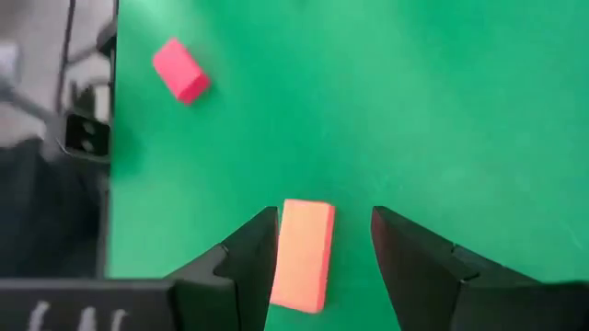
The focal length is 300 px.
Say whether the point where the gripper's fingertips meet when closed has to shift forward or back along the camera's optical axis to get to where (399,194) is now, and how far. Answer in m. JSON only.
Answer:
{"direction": "forward", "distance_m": 0.069}

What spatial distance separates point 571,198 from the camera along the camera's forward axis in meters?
0.146

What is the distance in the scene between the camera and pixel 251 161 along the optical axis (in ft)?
0.743

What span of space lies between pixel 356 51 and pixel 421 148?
0.288 feet

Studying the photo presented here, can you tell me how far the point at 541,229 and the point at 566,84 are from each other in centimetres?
8.1

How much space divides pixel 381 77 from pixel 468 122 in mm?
63

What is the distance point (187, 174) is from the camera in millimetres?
248

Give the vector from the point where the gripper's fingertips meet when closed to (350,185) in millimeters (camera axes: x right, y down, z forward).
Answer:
(23, -7, 82)

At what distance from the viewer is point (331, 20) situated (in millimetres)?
232

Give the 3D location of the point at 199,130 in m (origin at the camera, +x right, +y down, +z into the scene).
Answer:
(-0.085, -0.032, 0.256)

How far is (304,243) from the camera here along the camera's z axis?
182 millimetres

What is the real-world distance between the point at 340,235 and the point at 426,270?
11.8 centimetres

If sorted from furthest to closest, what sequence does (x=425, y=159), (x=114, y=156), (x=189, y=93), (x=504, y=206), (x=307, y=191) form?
(x=114, y=156)
(x=189, y=93)
(x=307, y=191)
(x=425, y=159)
(x=504, y=206)

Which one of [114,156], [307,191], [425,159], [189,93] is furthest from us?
[114,156]

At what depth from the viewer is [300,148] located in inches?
8.38

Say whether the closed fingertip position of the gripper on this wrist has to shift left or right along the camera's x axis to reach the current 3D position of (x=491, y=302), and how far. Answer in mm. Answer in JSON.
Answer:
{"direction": "right", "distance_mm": 22}

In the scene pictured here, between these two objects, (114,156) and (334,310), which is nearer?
(334,310)

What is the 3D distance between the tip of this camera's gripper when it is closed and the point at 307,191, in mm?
93

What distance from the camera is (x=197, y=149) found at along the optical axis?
0.823 ft

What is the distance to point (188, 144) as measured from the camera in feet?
0.843

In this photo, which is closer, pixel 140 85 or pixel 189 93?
pixel 189 93

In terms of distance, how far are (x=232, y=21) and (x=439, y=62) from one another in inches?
7.41

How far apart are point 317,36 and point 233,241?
202 millimetres

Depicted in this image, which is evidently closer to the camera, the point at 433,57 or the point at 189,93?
the point at 433,57

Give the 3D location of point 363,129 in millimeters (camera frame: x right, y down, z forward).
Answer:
(44, -25, 198)

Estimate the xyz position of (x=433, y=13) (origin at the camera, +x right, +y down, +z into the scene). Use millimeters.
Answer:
(92, -105, 200)

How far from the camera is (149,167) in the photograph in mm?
268
